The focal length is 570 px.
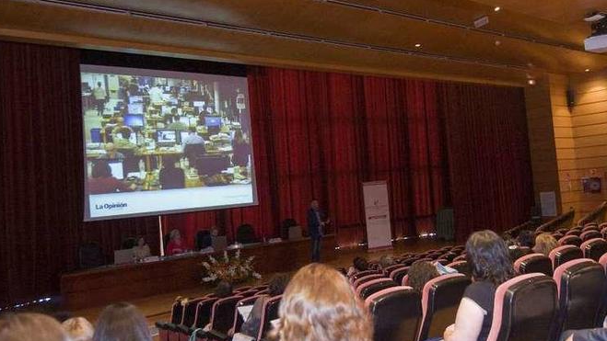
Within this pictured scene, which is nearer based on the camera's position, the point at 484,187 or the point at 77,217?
the point at 77,217

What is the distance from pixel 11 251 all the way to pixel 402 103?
9.80 metres

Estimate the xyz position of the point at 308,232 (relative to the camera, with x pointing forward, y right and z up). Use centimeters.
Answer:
(1241, 11, -134)

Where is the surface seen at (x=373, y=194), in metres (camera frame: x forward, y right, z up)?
(13.91, 1.72, -0.59)

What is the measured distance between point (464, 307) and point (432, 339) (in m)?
0.59

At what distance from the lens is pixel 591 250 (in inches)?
166

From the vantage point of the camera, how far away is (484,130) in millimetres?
16437

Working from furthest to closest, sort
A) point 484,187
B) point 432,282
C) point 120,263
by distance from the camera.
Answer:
point 484,187
point 120,263
point 432,282

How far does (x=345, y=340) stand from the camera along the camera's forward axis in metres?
1.61

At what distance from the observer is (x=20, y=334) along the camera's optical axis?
1279 millimetres

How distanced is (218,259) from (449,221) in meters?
7.30

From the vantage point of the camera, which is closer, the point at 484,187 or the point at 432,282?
the point at 432,282

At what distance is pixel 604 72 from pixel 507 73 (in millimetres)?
2838

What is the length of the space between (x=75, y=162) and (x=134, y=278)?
8.01ft

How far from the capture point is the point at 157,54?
10254 millimetres

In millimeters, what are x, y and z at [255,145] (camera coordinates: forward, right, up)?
(12465, -1041, 546)

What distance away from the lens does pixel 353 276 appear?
530 cm

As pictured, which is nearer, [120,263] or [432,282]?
[432,282]

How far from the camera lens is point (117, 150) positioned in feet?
33.5

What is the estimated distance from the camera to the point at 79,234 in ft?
33.1

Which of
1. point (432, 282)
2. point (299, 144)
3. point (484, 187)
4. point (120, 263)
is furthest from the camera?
point (484, 187)

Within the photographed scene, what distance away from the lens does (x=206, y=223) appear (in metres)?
11.8

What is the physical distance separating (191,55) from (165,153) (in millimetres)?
1869
